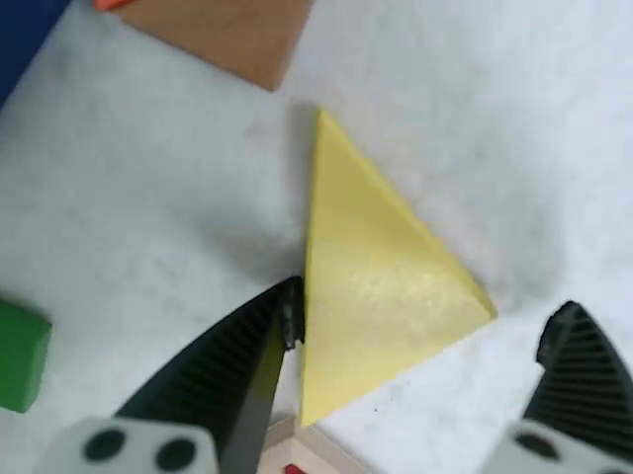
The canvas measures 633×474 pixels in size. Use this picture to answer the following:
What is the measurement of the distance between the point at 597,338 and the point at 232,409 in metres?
0.08

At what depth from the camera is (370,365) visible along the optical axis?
12.8 centimetres

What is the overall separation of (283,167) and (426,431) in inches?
3.82

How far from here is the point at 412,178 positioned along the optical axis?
0.348 feet

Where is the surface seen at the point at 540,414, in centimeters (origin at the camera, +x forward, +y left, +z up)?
(8.2, -3.9, -3.3)

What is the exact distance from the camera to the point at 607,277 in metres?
0.11

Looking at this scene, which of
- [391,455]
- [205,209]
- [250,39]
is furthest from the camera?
[391,455]

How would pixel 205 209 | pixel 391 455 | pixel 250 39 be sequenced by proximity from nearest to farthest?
pixel 250 39, pixel 205 209, pixel 391 455

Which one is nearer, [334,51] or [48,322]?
[334,51]

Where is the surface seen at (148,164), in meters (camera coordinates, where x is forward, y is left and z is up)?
(0.108, 0.043, 0.018)

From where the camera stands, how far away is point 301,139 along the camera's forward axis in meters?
0.10

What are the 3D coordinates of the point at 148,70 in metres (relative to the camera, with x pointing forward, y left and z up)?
(0.098, 0.039, 0.037)

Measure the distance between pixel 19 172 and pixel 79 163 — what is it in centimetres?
1.6

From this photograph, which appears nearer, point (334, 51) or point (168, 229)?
point (334, 51)

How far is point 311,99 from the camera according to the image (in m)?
0.10

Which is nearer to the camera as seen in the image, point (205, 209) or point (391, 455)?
point (205, 209)

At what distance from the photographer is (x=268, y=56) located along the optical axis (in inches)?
3.55

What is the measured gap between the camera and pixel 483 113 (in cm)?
9.7

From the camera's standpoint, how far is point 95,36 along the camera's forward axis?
0.10m

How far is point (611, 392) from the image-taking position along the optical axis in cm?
8.4

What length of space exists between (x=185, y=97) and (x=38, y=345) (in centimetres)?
8.6

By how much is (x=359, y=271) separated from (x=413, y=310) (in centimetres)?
1.9

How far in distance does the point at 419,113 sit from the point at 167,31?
5.4 centimetres
